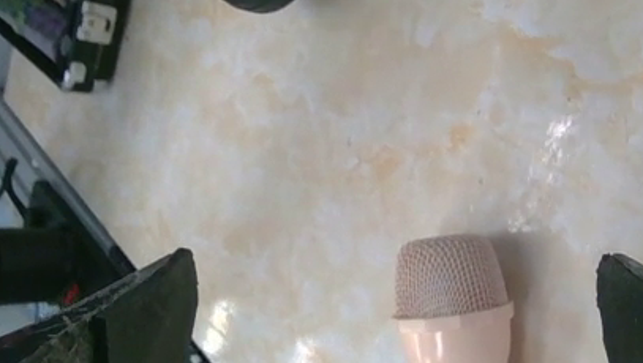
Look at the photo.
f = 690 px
[INFO] camera-nearest of pixel (x=141, y=180) and pixel (x=379, y=44): pixel (x=379, y=44)
[INFO] farther of pixel (x=165, y=27) and pixel (x=571, y=221): pixel (x=165, y=27)
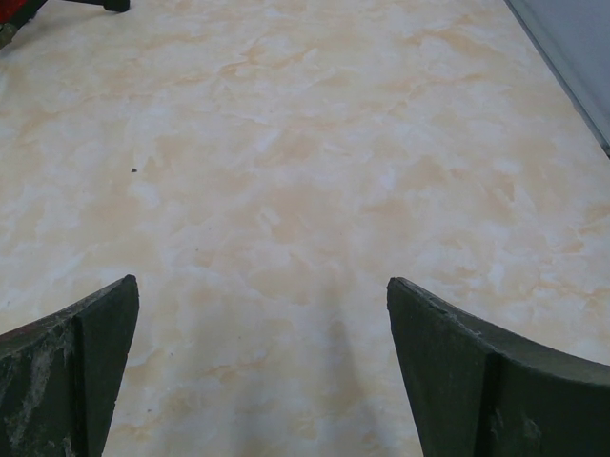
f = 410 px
[INFO] camera-nearest of pixel (x=437, y=387) and pixel (x=579, y=254): pixel (x=437, y=387)
[INFO] farther of pixel (x=405, y=266) and pixel (x=57, y=69): pixel (x=57, y=69)
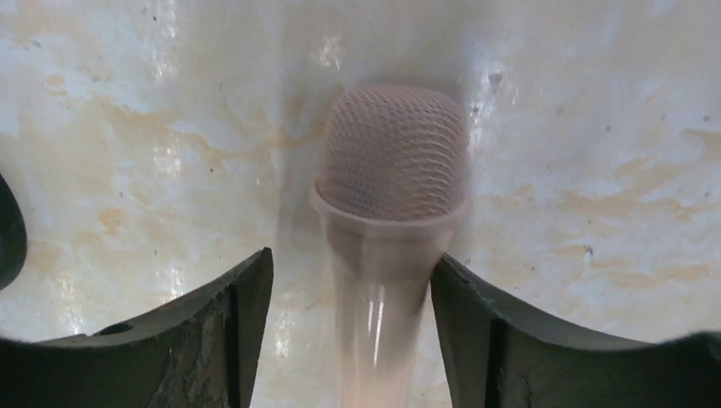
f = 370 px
[INFO] camera-nearest of pixel (x=82, y=270) and pixel (x=195, y=165): pixel (x=195, y=165)
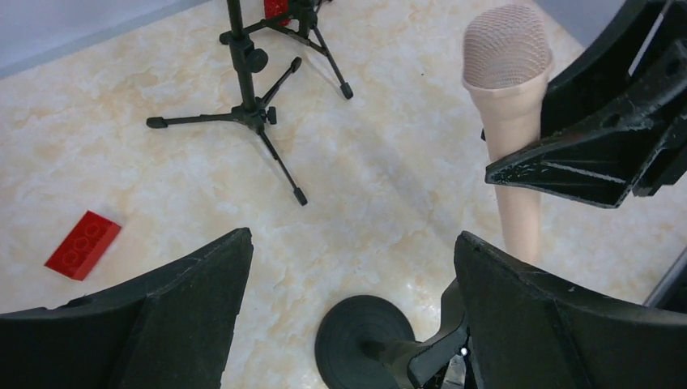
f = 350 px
[INFO] camera-nearest of pixel (x=475, y=138) and pixel (x=109, y=123): pixel (x=109, y=123)
